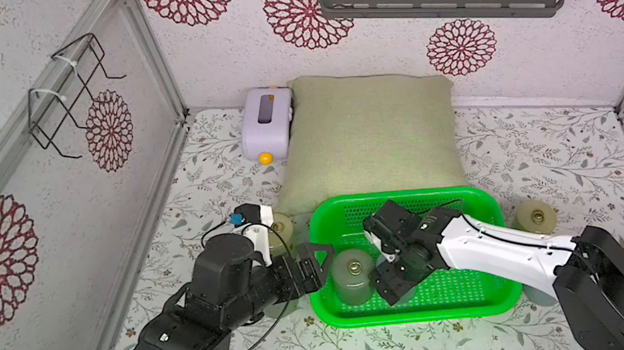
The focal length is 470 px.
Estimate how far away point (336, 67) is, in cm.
119.1
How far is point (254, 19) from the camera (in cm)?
107.9
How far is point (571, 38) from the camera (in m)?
1.139
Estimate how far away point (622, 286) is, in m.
0.516
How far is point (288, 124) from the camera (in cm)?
109.5
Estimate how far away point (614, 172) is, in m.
1.115
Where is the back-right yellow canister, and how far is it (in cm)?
(536, 216), 92.2 cm
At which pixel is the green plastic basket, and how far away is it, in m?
(336, 219), 0.938 m
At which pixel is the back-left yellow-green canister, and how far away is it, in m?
(282, 228), 0.906 m
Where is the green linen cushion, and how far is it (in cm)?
(373, 132), 103.9 cm
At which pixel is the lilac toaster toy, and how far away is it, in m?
(268, 112), 1.098 m
